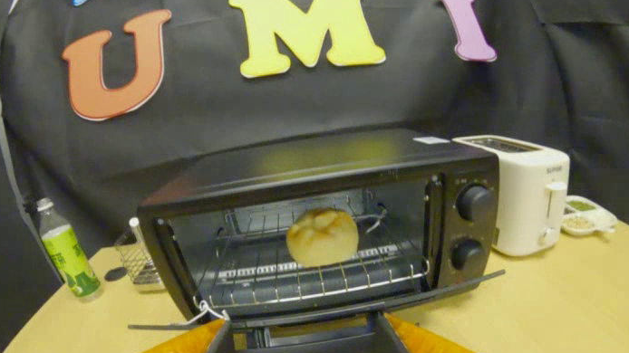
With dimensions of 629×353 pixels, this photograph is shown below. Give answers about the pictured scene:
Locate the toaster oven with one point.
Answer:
[316,232]

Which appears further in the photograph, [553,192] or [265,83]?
[265,83]

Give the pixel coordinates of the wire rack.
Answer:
[298,277]

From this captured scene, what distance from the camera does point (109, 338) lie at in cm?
25.5

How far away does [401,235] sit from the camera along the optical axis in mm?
339

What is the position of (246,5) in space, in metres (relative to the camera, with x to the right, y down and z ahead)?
(-0.158, -0.490, 0.582)

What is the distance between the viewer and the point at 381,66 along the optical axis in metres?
0.650

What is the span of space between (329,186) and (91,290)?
1.510 ft

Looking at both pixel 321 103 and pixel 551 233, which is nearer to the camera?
pixel 551 233

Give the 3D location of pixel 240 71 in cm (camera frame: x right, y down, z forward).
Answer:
(-16.3, -27.6, 60.7)

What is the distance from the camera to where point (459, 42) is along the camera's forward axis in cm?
66.4

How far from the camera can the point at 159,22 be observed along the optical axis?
1.796ft

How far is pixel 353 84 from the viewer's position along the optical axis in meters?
0.648

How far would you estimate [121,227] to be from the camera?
2.000ft

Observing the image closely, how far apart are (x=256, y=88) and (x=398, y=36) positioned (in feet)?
1.286

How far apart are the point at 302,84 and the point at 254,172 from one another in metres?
0.435

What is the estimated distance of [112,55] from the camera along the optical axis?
538mm

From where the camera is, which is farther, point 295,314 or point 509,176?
point 509,176

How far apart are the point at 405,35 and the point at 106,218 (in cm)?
93.3

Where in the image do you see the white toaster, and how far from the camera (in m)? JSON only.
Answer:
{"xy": [525, 191], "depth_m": 0.304}
